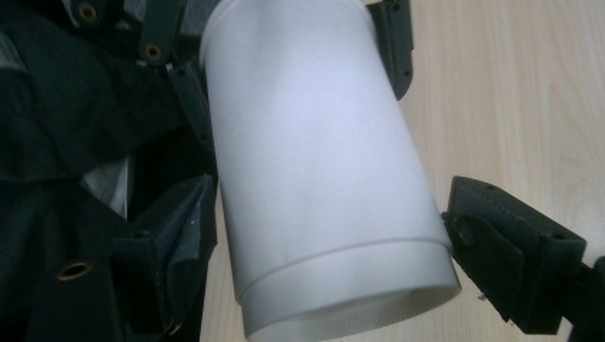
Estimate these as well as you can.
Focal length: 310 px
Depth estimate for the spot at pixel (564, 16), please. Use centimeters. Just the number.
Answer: 25.6
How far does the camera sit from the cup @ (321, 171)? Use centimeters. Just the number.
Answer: 7.4
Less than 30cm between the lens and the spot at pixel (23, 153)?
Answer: yes
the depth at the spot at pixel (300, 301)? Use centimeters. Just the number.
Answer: 6.5
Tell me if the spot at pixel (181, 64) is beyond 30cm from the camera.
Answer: no
